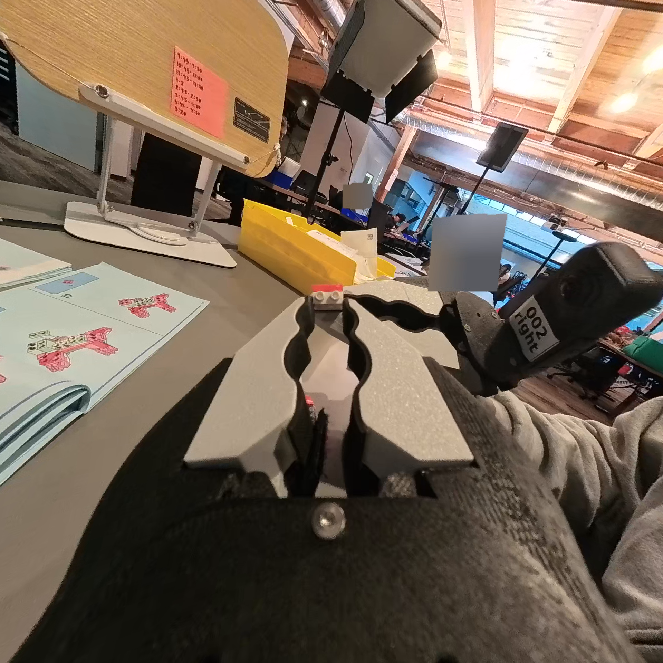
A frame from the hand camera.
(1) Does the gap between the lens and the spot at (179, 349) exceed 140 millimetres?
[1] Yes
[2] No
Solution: 1
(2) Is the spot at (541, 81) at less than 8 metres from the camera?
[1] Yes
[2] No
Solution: 1
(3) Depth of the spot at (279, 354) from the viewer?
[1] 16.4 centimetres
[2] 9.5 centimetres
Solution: 2
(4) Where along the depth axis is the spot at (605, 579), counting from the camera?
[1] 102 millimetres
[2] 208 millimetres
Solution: 2
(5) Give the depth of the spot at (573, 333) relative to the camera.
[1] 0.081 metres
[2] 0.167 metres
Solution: 2
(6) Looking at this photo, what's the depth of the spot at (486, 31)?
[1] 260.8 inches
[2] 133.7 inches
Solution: 2
